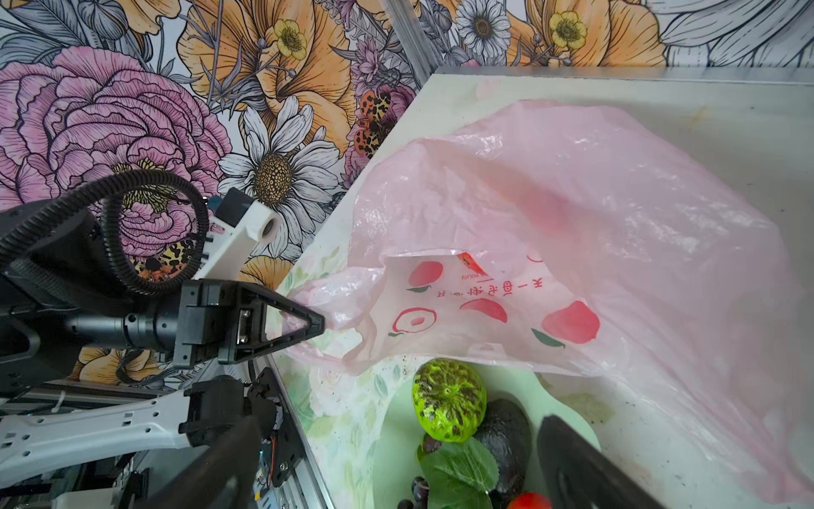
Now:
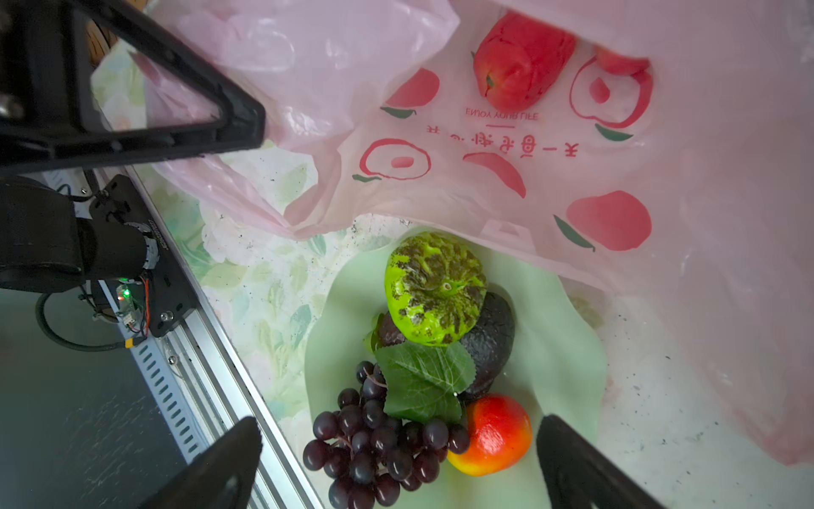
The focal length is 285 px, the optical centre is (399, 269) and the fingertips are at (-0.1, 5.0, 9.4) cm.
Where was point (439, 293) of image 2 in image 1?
[442, 396]
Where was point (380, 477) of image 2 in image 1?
out of view
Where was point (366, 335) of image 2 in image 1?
[415, 451]
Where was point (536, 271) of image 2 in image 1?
[520, 373]
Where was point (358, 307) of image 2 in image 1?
[406, 427]
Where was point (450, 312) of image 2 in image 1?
[451, 408]
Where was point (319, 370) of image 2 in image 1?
[384, 489]
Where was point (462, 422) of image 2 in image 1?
out of view
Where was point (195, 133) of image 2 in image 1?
[297, 333]
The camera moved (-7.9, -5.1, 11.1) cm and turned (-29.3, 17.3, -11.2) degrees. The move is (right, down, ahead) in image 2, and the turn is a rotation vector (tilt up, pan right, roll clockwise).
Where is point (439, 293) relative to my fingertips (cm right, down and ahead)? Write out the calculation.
Same point in image 1: (442, 396)
Lens distortion: small
Without the rotation = (442, 396) rotated by (29.3, -17.3, 11.2) degrees = (344, 240)
Disparity in x = 344 − 439 = -95 px
Pixels from centre = 344 − 399 = -55 px
Depth = (focal length × move right − pixels from centre × move ahead) / disparity = (285 × (-7.9) − (-55) × 11.1) / (-95) = (-2251.5 − (-610.5)) / (-95) = -1641 / (-95) = 17.3 cm
Right of the camera = (x − centre x) × depth / focal length = (439 − 399) × 17.3 / 285 = 2.4 cm
Down from the camera = (y − centre y) × depth / focal length = (293 − 269) × 17.3 / 285 = 1.5 cm
From the fingertips = (right, down, depth) − fingertips = (2.4, 1.5, 17.3) − (-0.1, 5.0, 9.4) = (2.5, -3.5, 7.9) cm
Between the fingers? no
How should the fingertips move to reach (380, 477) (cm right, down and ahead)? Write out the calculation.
Same point in image 1: out of view, so can't triangulate
Depth ≈ 19.6 cm
Right of the camera ≈ -1.3 cm
Down from the camera ≈ 13.3 cm
From the fingertips = (right, down, depth) − fingertips = (-1.3, 13.3, 19.6) − (-0.1, 5.0, 9.4) = (-1.2, 8.3, 10.2) cm
Between the fingers? no
